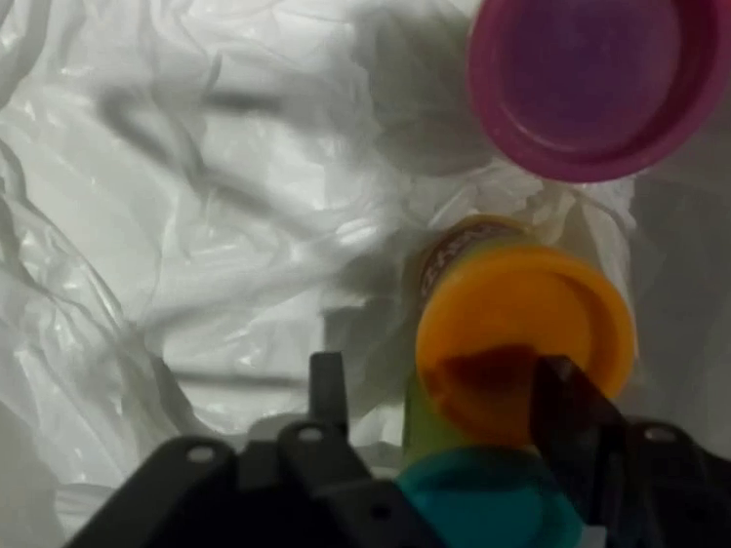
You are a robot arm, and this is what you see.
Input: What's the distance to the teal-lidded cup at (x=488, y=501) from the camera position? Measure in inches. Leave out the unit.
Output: 7.1
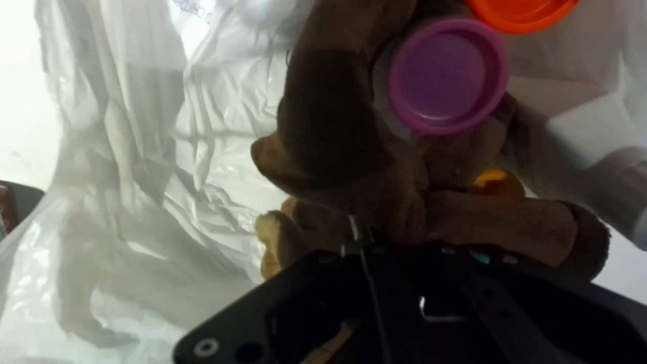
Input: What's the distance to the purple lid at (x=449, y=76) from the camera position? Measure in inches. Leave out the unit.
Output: 6.4
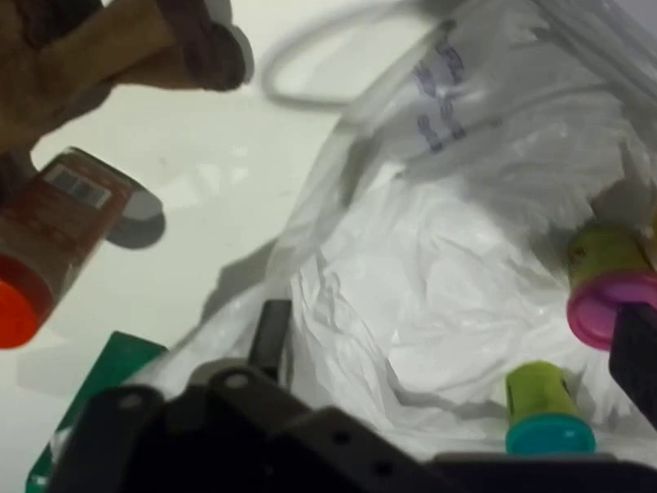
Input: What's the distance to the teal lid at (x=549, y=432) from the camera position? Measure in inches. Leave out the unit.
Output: 13.3
